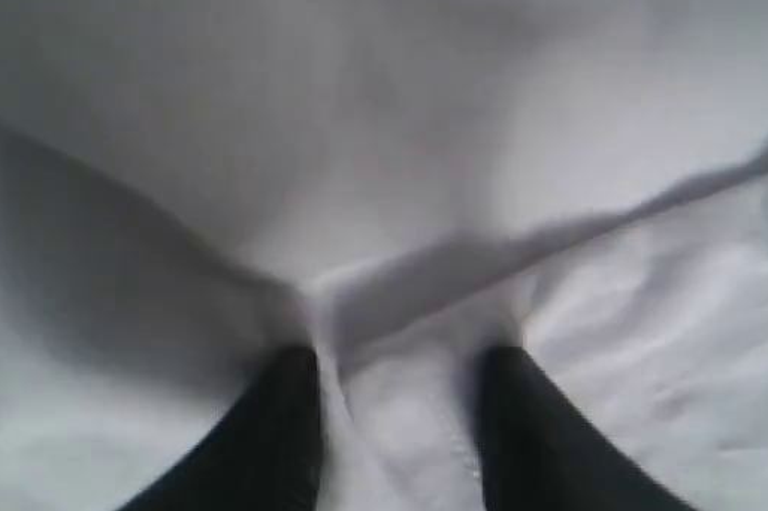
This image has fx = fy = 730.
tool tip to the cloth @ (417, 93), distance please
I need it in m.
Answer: About 0.049 m straight-line.
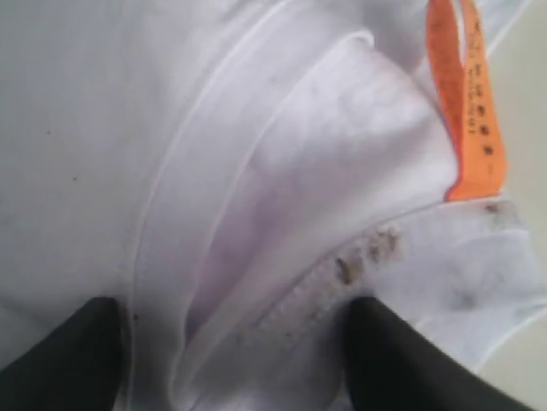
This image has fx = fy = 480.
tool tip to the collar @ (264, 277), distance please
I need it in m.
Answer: About 0.019 m straight-line.
